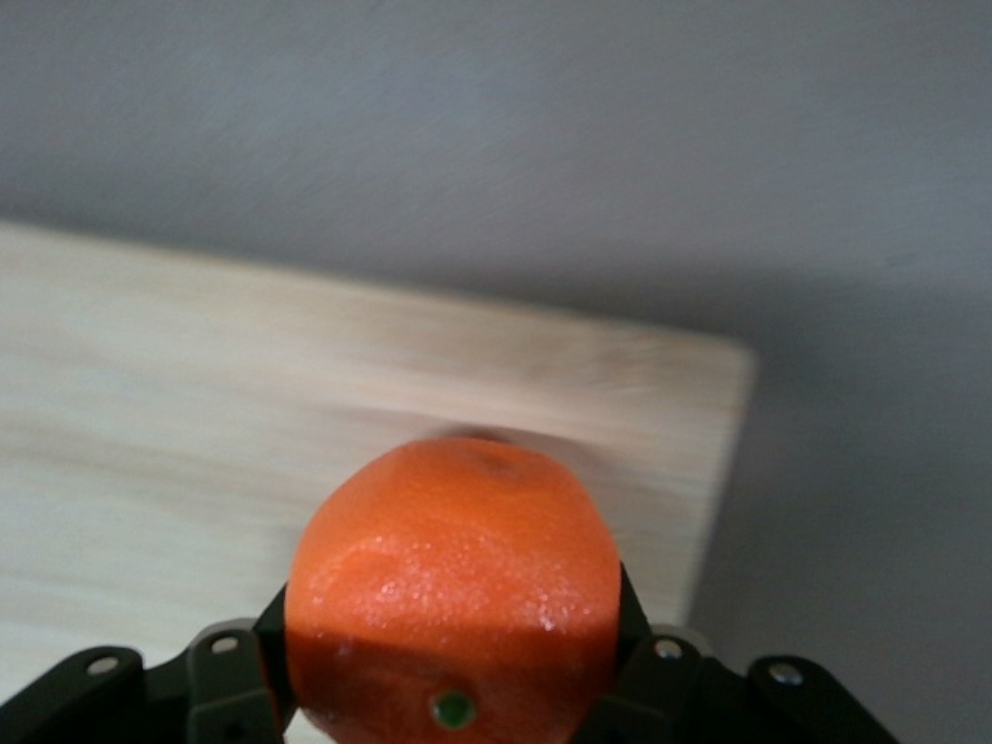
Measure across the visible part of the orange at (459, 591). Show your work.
Actual size ≈ 6.5 cm
Endpoints: (287, 591), (619, 591)
Size in pixels = 619 - 287 = 332 px
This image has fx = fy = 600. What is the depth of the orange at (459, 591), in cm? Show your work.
Depth = focal length * actual size / size in pixels = 600 * 6.5 / 332 = 11.7 cm
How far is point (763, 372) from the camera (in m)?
0.17
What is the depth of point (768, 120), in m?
0.15
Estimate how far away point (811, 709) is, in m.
0.10
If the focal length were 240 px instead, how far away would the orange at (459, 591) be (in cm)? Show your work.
Depth = focal length * actual size / size in pixels = 240 * 6.5 / 332 = 4.7 cm
